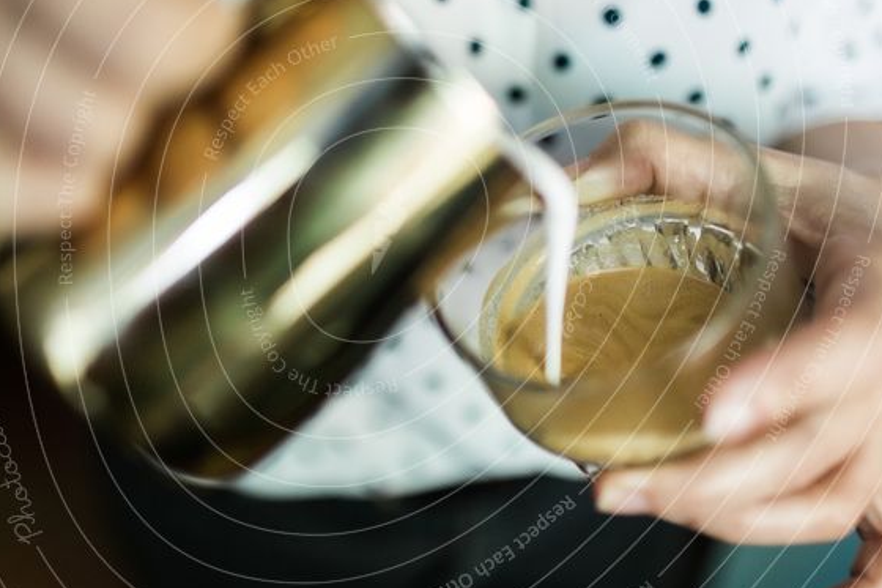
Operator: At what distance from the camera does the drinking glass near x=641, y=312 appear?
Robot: 316 millimeters.
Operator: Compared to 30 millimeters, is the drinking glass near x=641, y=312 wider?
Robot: Yep.
